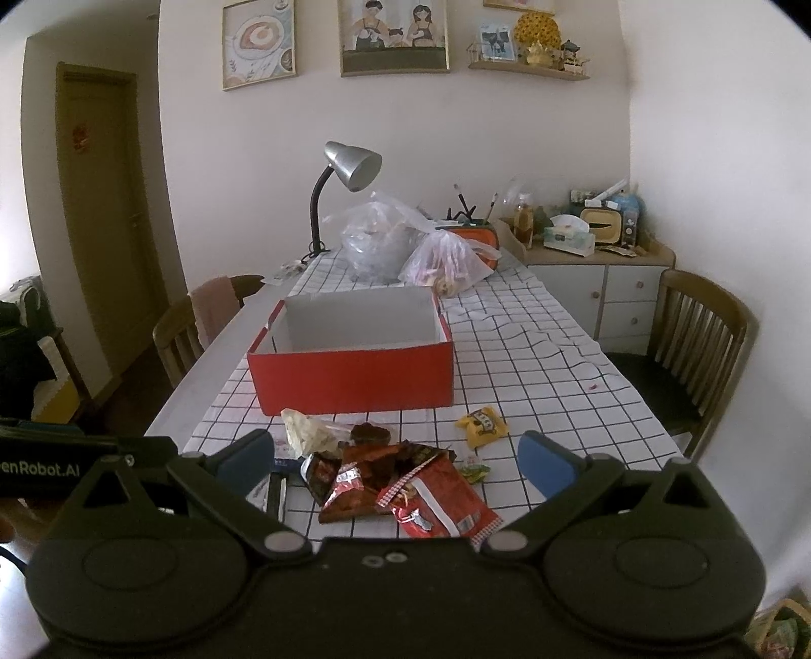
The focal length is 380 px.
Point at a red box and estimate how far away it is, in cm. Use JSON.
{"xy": [325, 330], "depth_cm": 68.6}
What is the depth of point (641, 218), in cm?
121.2
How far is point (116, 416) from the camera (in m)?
1.742
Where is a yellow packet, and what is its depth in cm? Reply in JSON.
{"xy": [485, 426], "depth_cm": 45.3}
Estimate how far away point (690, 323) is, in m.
0.965
